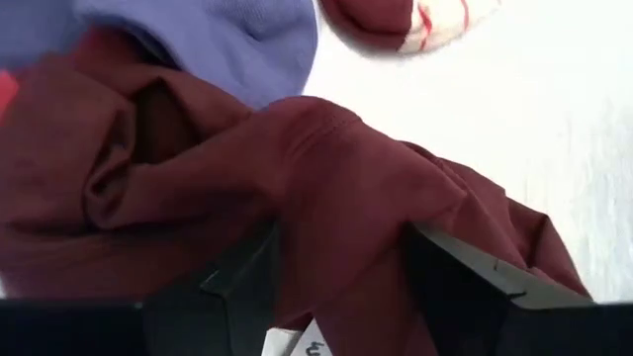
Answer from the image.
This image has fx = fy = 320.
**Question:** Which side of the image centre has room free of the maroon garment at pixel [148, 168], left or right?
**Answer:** Right.

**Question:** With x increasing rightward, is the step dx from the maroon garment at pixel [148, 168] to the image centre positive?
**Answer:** Yes.

